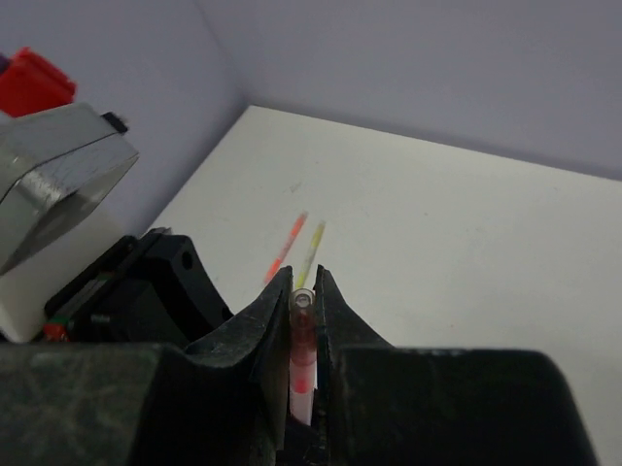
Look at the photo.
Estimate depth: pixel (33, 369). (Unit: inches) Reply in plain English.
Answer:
The distance from the camera to pixel (33, 369) is 1.3 in.
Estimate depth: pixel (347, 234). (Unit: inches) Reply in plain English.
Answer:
The distance from the camera to pixel (347, 234) is 24.6 in.
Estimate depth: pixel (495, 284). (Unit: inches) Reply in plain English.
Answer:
The distance from the camera to pixel (495, 284) is 20.2 in.
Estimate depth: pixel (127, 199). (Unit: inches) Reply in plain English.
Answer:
The distance from the camera to pixel (127, 199) is 29.2 in.
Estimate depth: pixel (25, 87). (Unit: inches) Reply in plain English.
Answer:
The distance from the camera to pixel (25, 87) is 4.8 in.
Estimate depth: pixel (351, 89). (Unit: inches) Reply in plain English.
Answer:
The distance from the camera to pixel (351, 89) is 27.5 in.
